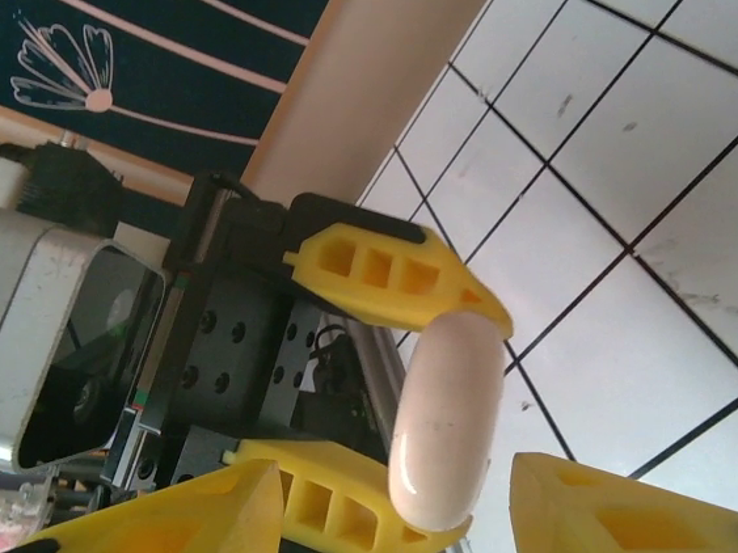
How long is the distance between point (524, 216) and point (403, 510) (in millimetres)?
293

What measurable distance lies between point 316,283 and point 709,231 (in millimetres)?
219

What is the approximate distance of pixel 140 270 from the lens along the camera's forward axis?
4.65 inches

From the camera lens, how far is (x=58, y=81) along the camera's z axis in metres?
0.526

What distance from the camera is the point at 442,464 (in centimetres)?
11.0

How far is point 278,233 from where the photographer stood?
15.2 centimetres

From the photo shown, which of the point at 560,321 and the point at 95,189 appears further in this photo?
the point at 560,321

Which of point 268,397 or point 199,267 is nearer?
point 199,267

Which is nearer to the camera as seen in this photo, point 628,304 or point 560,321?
point 628,304

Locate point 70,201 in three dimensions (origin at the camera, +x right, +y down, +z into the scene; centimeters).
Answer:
(-5.7, -1.4, 10.0)

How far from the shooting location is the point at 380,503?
0.429ft

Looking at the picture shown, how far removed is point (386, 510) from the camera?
13.0 cm

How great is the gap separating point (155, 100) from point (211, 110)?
0.057 meters

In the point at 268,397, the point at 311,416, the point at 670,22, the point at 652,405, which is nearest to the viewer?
the point at 268,397

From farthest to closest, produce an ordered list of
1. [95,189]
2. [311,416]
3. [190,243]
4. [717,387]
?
[311,416] > [717,387] > [190,243] > [95,189]

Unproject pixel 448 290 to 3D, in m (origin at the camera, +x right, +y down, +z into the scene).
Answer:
(0.022, 0.004, 0.144)

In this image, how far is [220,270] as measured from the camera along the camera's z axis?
15.3 centimetres

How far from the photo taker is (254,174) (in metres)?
0.635

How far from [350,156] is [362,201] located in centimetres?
7.9

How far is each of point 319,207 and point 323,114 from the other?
484 mm

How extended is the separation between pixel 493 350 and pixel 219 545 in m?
0.074

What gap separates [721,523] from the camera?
0.061 meters

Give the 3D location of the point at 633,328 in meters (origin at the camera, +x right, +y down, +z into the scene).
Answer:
(0.145, 0.028, 0.277)
